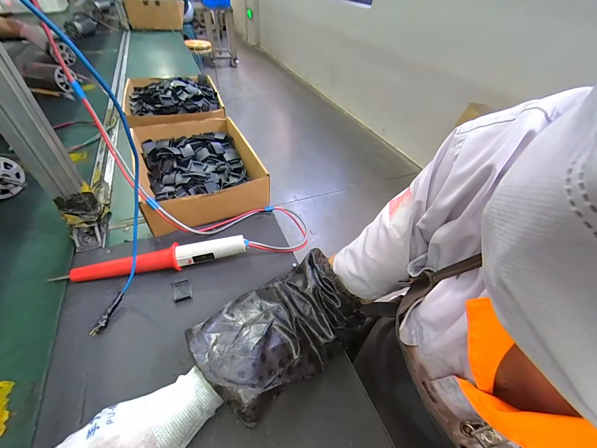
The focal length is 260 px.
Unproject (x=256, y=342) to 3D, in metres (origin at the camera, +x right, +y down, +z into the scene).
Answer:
(-0.046, 0.130, 0.290)

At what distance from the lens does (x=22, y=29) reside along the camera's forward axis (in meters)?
1.130

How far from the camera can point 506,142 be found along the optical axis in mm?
184

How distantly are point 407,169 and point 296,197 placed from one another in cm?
97.0

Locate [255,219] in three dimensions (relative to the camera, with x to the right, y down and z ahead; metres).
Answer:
(-0.085, -0.009, 0.524)

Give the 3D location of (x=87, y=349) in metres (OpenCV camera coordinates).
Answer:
(-0.265, 0.157, 0.329)

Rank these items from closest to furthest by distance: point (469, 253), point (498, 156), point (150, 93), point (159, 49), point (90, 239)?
point (498, 156) < point (469, 253) < point (90, 239) < point (150, 93) < point (159, 49)

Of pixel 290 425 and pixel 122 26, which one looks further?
pixel 122 26

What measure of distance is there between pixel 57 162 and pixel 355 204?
1595 millimetres

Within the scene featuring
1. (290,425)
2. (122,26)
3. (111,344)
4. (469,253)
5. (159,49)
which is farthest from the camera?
(122,26)

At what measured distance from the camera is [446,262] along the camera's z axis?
22.3cm

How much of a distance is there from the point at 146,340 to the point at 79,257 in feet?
0.686

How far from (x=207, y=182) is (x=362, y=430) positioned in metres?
0.495

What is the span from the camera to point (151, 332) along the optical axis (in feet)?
1.137

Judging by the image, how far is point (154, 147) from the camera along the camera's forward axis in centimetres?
61.3

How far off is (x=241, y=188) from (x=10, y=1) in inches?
94.96

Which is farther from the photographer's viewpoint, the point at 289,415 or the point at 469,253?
the point at 289,415

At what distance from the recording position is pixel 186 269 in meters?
0.416

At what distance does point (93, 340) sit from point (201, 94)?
660 mm

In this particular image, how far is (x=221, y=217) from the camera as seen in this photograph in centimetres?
50.1

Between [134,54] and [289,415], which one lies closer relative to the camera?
[289,415]

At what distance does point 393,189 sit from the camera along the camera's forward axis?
6.270 ft

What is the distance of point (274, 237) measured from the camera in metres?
0.527
